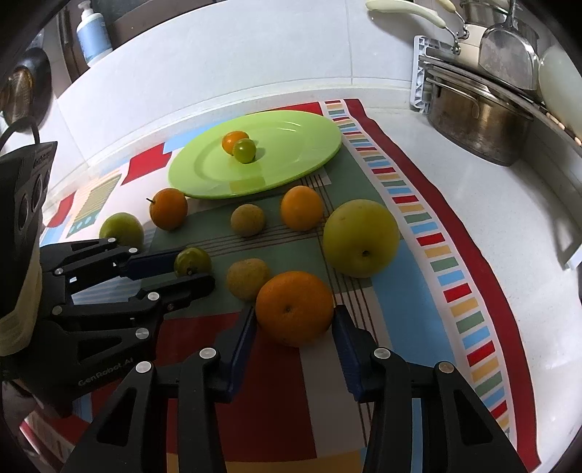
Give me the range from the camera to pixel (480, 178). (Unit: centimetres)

20.4 centimetres

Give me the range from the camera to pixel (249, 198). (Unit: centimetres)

20.9 centimetres

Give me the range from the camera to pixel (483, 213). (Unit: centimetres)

17.0 centimetres

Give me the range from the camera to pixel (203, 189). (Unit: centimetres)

20.5 centimetres

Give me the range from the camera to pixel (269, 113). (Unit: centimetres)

31.1 centimetres

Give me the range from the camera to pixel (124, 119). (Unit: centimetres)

28.4 centimetres

